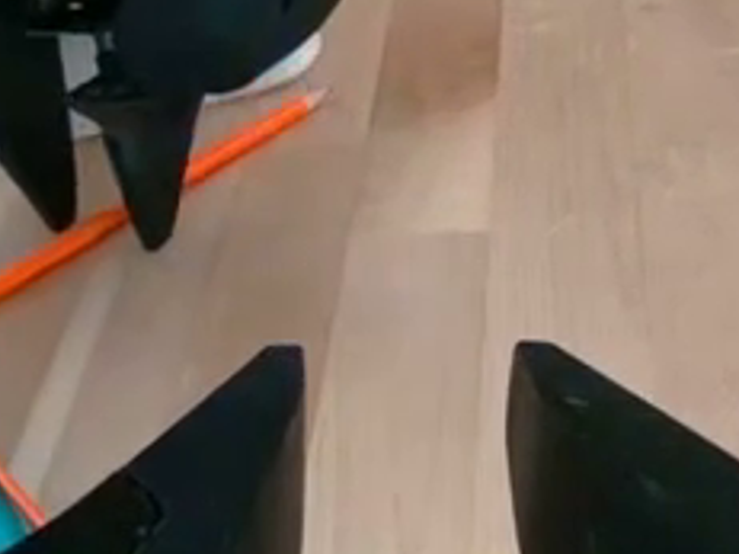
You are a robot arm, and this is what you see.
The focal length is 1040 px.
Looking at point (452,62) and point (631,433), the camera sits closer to point (631,433).
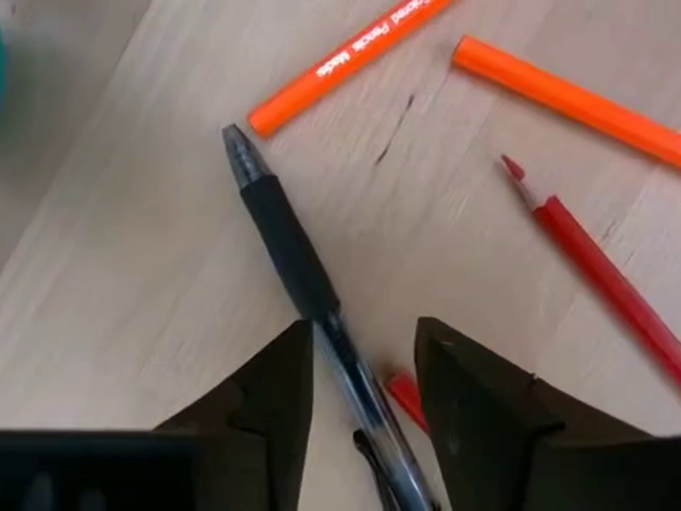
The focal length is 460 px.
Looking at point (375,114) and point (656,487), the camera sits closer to point (656,487).
